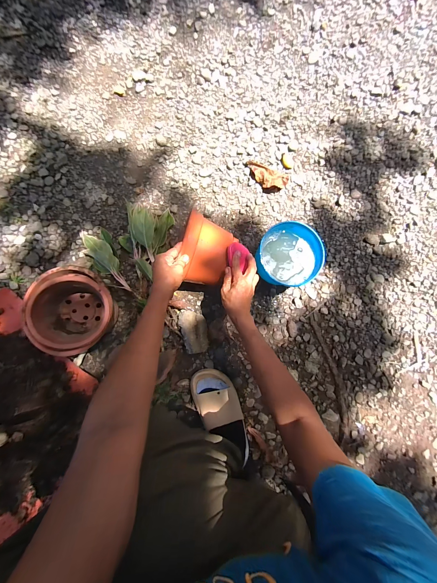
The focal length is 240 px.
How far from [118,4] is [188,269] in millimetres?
1002

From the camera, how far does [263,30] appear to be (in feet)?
2.633

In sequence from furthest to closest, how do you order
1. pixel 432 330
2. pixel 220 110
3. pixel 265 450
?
pixel 220 110 → pixel 432 330 → pixel 265 450

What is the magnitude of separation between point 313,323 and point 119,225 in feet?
2.088

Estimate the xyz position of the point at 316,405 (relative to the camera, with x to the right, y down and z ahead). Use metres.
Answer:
(0.268, 0.310, 0.645)

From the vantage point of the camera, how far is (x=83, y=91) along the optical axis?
76.8cm

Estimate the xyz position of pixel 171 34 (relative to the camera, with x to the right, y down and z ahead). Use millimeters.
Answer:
(-159, -873, 803)

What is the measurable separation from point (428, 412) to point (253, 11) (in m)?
1.387

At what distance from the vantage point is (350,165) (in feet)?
2.462

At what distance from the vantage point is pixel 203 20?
2.654 ft

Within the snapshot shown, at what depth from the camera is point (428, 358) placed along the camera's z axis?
67.2 centimetres

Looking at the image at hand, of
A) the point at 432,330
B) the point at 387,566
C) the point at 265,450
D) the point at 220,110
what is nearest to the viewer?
the point at 387,566

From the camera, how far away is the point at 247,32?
805mm

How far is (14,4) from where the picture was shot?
78.0 centimetres

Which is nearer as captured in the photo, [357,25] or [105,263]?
[105,263]

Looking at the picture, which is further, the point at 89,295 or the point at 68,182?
the point at 68,182

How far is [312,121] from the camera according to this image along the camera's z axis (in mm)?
769

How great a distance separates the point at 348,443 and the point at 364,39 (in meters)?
1.287

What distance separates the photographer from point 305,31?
0.802 m

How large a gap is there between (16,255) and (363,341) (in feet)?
3.381

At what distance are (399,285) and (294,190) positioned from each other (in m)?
0.425

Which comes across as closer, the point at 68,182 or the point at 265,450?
the point at 265,450

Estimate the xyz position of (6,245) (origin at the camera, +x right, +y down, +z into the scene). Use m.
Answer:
(-0.623, -0.134, 0.693)
